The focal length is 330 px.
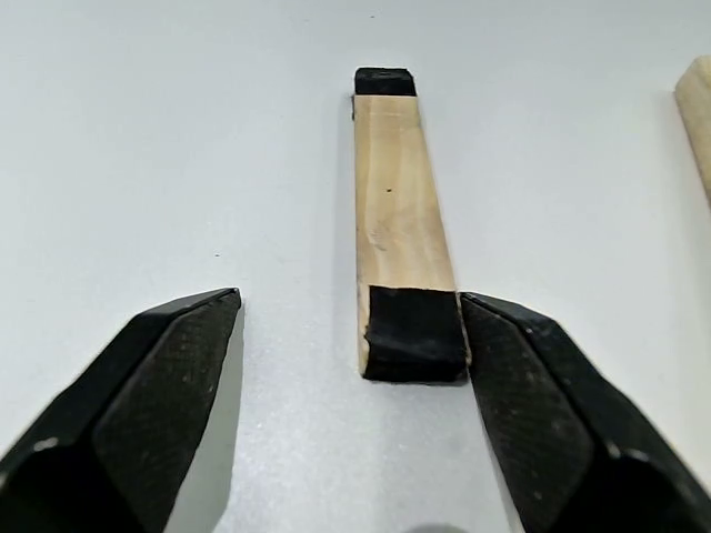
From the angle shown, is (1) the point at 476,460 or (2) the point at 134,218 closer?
(1) the point at 476,460

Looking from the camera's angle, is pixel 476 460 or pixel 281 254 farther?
pixel 281 254

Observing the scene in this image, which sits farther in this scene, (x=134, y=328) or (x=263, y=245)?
(x=263, y=245)

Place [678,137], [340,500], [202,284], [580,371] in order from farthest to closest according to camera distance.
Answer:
[678,137]
[202,284]
[340,500]
[580,371]

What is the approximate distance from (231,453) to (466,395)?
62 millimetres

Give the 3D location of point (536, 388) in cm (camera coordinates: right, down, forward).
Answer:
(3.3, 1.9, 6.2)

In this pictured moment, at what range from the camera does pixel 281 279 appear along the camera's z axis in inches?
4.24

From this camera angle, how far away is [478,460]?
8.4 centimetres

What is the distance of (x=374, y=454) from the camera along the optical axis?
0.275 ft

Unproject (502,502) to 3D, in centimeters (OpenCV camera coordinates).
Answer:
(3.5, 5.2, 8.0)

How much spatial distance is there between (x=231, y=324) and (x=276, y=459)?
38 mm

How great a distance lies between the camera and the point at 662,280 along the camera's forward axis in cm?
11.1

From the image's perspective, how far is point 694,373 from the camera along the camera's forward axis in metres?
0.096

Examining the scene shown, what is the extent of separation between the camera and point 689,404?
92 mm

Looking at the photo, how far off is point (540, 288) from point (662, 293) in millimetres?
41

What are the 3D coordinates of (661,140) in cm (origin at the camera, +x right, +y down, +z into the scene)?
(13.6, -6.4, 14.9)

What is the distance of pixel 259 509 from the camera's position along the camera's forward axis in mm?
78

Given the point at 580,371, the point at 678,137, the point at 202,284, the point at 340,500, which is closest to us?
the point at 580,371

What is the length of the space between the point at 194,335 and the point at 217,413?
0.026 metres

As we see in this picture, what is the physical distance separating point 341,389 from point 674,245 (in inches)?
5.02

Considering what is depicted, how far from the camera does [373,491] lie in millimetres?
80

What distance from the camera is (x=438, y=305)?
3.63 inches

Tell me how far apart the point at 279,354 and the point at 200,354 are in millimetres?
24
